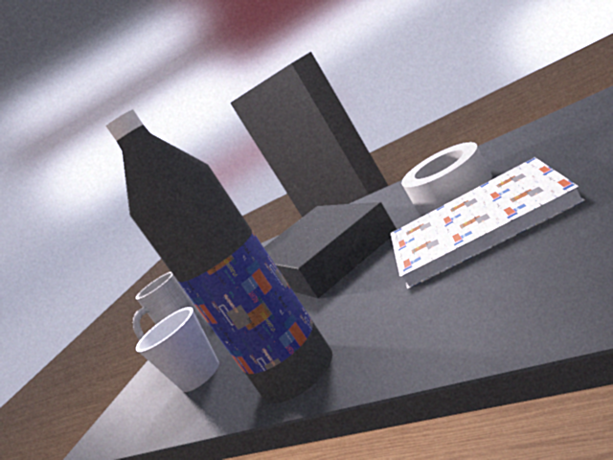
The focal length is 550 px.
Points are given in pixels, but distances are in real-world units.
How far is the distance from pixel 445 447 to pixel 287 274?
39.38 inches

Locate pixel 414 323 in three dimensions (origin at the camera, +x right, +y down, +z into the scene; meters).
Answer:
(0.106, 0.091, 0.535)

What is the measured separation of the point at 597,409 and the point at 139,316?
1140 mm

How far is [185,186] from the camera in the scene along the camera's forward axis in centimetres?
48.4

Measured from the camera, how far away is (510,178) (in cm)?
66.6

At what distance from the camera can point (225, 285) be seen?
1.651 ft

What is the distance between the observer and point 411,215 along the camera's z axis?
0.80m

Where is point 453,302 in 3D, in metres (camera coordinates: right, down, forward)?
(0.142, 0.070, 0.529)

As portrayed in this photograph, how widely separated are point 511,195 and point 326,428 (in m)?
0.33

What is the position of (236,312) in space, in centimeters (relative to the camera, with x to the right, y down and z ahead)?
(-6.6, 7.8, 51.1)

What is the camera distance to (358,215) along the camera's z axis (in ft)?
2.51

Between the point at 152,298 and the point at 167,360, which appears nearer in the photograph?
the point at 167,360

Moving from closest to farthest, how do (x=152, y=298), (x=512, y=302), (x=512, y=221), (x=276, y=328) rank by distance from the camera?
(x=512, y=302) → (x=276, y=328) → (x=512, y=221) → (x=152, y=298)

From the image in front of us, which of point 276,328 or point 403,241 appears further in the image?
point 403,241

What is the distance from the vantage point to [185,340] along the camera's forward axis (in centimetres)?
67.0

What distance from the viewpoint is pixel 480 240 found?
0.58m

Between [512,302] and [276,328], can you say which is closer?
[512,302]

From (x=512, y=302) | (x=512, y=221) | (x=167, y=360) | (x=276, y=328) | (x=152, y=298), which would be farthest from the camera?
(x=152, y=298)

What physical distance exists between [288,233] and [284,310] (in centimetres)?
36.7

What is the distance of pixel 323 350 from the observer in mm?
556

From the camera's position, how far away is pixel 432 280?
591 mm

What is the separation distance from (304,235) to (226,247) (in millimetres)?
336

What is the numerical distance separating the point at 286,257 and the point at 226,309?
275mm
